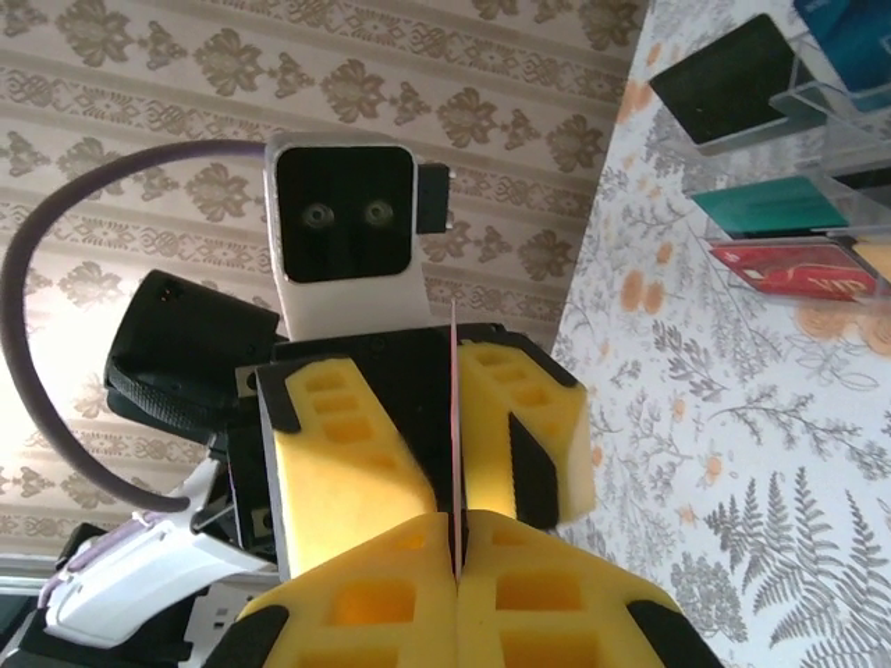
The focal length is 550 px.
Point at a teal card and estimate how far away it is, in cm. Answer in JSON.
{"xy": [773, 209], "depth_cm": 27.4}
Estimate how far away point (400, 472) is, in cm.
10.5
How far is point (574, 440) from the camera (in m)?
0.120
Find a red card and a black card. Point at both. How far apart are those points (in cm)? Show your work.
Red card: pixel (797, 265), depth ≈ 27.2 cm
Black card: pixel (724, 81), depth ≈ 25.6 cm
Offset in the image plane ≈ 9.6 cm
Depth offset = 27.2 − 25.6 = 1.6 cm
Total distance = √(offset in the image plane² + depth offset²) = √(9.6² + 1.6²) = 9.7 cm
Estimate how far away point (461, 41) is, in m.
0.610
